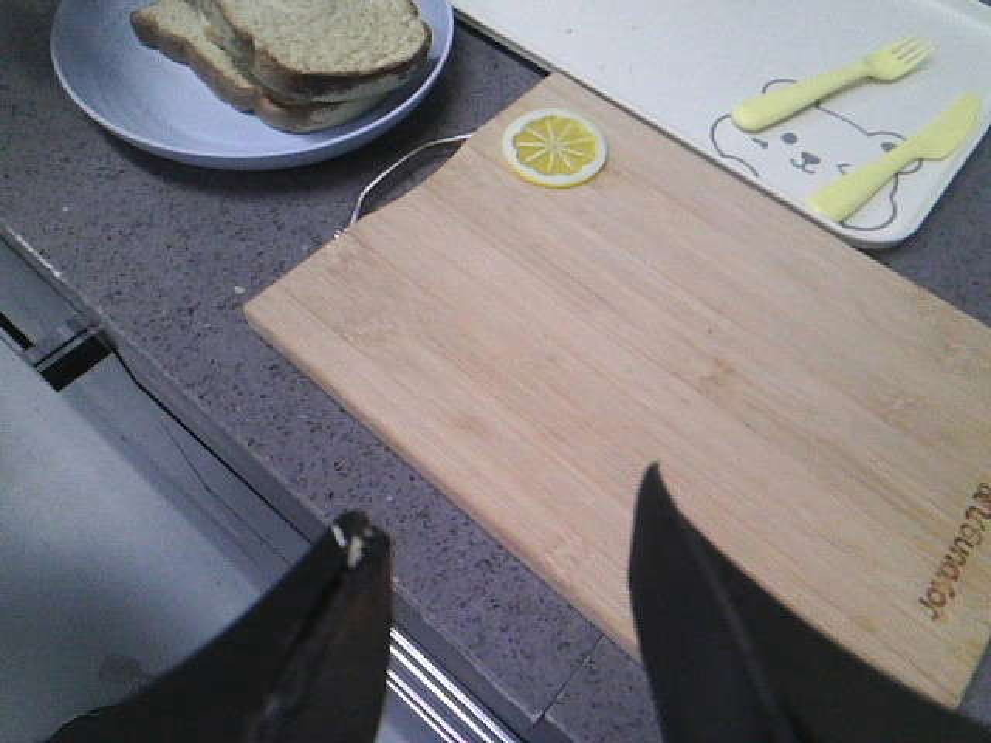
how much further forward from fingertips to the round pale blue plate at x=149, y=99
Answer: 36.8 cm.
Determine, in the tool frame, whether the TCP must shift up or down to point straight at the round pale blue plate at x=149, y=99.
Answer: Up.
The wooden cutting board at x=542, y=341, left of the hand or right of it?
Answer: Right.
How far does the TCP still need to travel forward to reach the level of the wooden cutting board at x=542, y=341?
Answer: 23.9 cm.
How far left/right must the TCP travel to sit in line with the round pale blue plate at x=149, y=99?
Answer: Left by 20.3 cm.
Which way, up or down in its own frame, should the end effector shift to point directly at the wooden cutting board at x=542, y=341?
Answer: Down.
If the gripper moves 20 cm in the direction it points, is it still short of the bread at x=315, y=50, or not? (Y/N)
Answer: Y.
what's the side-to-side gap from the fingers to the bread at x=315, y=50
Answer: Left by 9.7 cm.
